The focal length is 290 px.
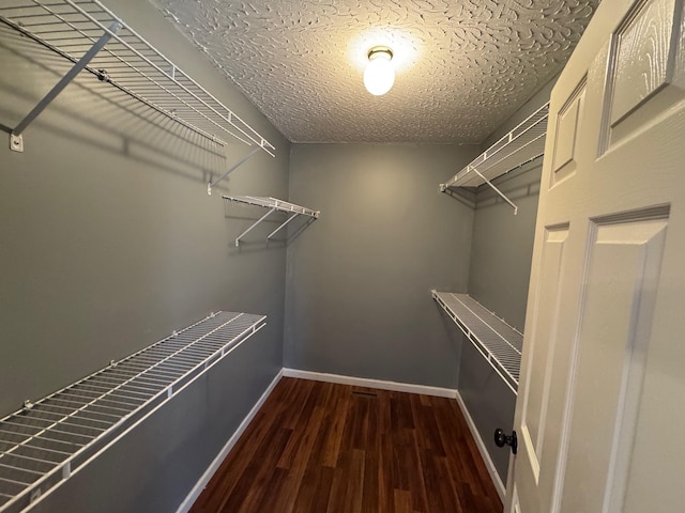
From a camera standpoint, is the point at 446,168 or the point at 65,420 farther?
the point at 446,168

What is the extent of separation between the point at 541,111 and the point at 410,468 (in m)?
2.08

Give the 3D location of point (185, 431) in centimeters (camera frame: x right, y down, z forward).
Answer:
(-79, 88, 147)

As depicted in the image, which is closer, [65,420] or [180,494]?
[65,420]

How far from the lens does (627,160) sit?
16.8 inches

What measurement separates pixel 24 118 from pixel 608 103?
129 centimetres

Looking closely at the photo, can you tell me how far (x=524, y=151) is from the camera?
1.50 meters

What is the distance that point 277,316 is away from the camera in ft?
8.79

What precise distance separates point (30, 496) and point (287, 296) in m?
2.07

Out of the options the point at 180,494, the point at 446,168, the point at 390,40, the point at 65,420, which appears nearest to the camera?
the point at 65,420

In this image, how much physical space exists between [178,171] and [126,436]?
109cm

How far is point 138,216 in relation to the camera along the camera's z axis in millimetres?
1108

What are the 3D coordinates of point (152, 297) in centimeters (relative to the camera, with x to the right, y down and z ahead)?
(-78, 17, 120)

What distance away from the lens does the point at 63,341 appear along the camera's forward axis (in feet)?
2.86

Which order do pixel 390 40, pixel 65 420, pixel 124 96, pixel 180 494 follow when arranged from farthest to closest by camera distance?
pixel 180 494 → pixel 390 40 → pixel 124 96 → pixel 65 420

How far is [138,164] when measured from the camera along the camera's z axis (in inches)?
42.9

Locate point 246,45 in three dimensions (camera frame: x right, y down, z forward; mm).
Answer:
(-415, -915, 1263)

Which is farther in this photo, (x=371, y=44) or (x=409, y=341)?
(x=409, y=341)

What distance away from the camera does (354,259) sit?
271 centimetres

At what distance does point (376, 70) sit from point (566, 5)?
665 mm

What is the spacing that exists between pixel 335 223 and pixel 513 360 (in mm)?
1814

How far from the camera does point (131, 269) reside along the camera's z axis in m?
1.09

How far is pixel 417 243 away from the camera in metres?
2.62
